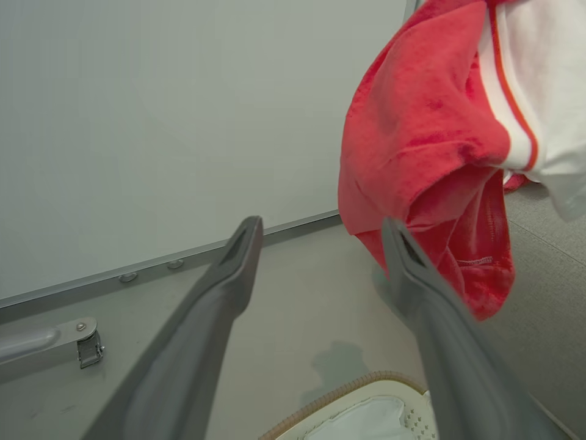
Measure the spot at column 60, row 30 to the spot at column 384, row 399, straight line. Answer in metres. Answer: Roughly 0.686 metres.
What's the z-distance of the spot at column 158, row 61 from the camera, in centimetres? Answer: 47.4 centimetres, roughly.
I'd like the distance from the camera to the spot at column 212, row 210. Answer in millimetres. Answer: It's roughly 676 millimetres from the lens.
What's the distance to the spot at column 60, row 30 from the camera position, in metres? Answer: 0.399 metres.
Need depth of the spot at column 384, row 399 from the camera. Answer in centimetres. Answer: About 41.9 centimetres from the camera.
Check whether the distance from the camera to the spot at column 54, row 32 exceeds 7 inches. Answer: Yes.
